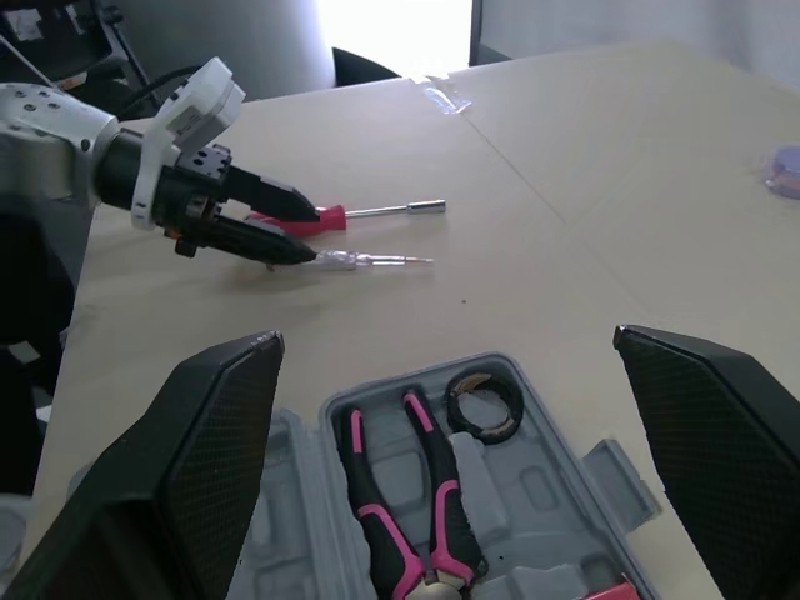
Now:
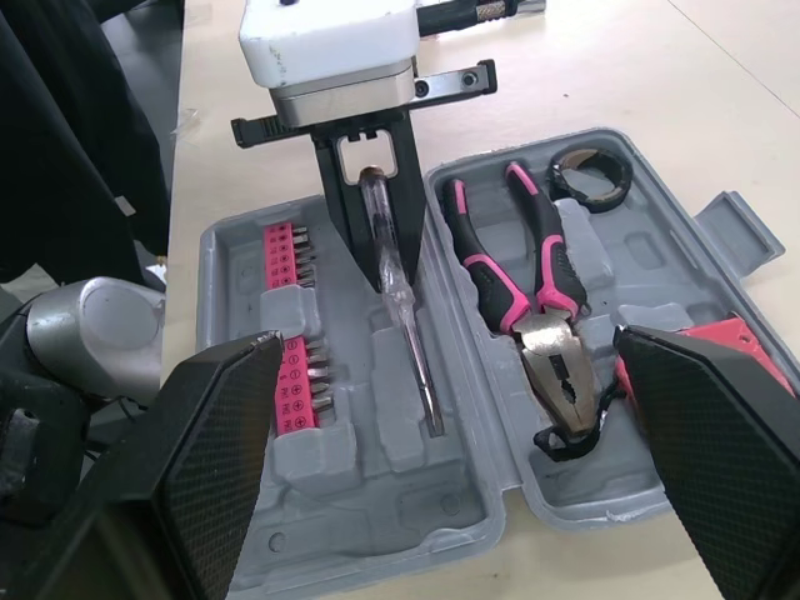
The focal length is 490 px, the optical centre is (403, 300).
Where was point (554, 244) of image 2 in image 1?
[448, 492]
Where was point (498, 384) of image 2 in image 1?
out of view
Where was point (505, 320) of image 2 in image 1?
[397, 592]
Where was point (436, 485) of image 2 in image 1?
out of view
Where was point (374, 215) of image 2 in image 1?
hidden
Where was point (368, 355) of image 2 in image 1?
out of view
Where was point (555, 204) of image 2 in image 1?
[450, 441]
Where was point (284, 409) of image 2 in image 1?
out of view
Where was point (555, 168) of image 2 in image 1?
[451, 395]
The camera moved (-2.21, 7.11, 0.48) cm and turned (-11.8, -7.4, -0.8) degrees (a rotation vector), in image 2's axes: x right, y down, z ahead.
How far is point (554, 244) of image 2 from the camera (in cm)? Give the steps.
Same point in image 1: (448, 492)
Lens distortion: small
With the camera's turn undone = (448, 492) rotated by (11.8, 7.4, 0.8) degrees = (507, 386)
Parallax in y = 386 - 244 = 142 px
Pixels from centre = 386 - 300 = 86 px
Depth = (focal length × move down - pixels from centre × move ahead) / parallax = (490 × 7.11 - 86 × 0.48) / 142 = (3483.9 - 41.28) / 142 = 3442.62 / 142 = 24.2 cm
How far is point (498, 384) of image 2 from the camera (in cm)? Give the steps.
Same point in image 1: out of view, so can't triangulate
Depth by eye ≈ 20.8 cm
